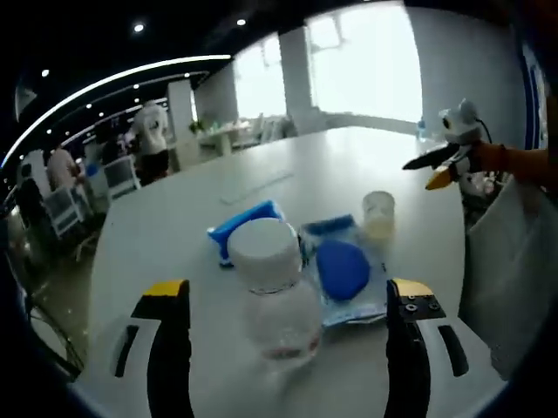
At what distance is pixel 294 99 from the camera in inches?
112.89

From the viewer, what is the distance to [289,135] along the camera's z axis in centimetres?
267.1

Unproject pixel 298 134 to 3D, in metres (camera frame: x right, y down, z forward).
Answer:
(0.104, -0.589, 1.503)

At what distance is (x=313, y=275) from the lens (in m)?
0.253

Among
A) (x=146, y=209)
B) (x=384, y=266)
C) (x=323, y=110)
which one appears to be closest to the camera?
(x=384, y=266)

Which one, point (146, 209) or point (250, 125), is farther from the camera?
point (250, 125)

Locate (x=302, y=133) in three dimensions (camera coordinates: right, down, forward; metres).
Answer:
(0.144, -0.611, 1.535)

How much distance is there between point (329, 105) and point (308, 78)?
2.006ft

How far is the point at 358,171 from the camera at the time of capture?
0.636 metres

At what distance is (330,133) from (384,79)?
125.4 centimetres

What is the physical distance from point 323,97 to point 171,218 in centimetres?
277.4

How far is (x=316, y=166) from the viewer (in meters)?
0.704

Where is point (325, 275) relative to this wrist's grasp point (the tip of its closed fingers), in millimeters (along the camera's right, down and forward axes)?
(59, 53, 123)

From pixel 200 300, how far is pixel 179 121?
5724mm

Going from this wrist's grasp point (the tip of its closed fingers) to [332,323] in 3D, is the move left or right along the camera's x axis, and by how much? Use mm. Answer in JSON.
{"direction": "right", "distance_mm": 53}

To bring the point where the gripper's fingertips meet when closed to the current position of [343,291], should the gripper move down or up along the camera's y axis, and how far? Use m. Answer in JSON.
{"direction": "down", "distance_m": 0.066}

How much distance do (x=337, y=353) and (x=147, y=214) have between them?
0.626 metres

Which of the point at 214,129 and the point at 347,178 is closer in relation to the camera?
the point at 347,178

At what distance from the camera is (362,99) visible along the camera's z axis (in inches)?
80.70

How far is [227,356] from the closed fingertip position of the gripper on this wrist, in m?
0.145

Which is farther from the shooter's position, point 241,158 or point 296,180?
point 241,158

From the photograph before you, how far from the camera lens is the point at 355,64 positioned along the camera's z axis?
1843 mm

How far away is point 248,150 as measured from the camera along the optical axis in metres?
1.132

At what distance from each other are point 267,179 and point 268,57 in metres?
3.576

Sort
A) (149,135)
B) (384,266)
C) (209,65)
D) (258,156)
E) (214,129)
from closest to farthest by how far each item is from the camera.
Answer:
(384,266) → (258,156) → (149,135) → (214,129) → (209,65)

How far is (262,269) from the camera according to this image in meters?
0.073

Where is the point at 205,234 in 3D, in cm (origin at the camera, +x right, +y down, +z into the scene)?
(-17.7, 6.8, 37.4)
